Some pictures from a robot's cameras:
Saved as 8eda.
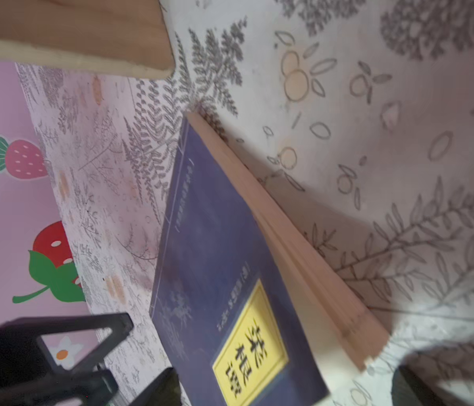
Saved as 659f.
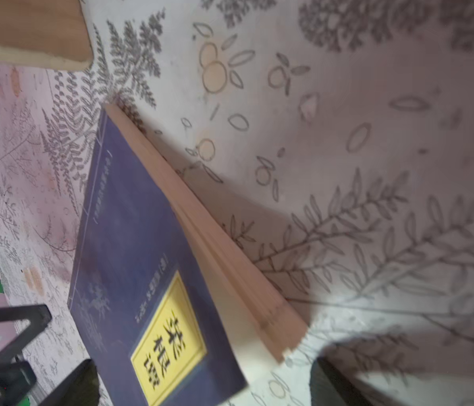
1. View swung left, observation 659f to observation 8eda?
yes
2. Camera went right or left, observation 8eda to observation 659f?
right
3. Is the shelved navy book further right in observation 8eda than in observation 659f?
yes
